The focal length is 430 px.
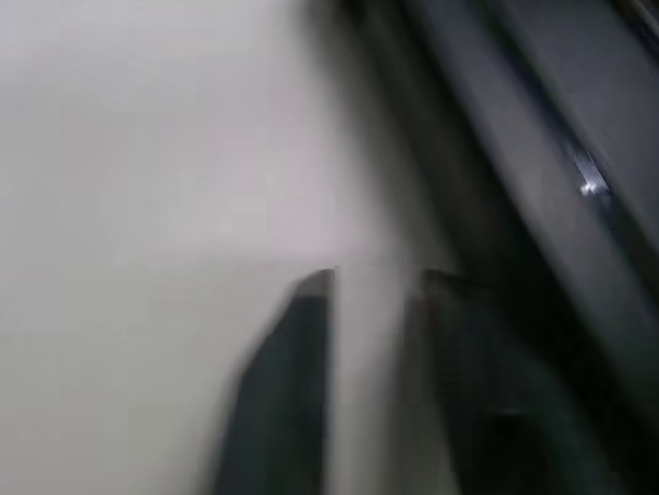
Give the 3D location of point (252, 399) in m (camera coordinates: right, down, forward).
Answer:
(-0.011, 0.023, 0.063)

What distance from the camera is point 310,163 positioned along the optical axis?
4.57 inches

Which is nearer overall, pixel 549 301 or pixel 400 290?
pixel 549 301

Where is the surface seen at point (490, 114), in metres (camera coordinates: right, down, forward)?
(0.032, -0.026, 0.083)

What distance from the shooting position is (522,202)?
0.246 feet

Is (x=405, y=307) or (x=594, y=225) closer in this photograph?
(x=594, y=225)

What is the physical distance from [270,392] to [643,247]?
6.7cm

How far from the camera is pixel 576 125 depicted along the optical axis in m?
0.083

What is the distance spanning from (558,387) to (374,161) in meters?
0.074

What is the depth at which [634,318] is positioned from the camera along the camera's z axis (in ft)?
0.220

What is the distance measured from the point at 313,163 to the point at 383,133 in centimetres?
2.3

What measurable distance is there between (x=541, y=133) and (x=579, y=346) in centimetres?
4.1

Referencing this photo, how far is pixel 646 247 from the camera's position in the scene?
7.2 cm

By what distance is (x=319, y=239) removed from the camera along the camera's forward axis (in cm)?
10.6

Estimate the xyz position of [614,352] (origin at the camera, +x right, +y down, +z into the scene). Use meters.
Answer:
(0.045, 0.016, 0.065)

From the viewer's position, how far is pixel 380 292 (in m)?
0.101

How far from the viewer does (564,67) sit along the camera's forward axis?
0.089 m

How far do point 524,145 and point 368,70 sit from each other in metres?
0.063

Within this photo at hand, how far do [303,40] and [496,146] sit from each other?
3.21 inches

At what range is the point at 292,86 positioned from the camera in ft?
0.415

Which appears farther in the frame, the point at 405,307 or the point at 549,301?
the point at 405,307
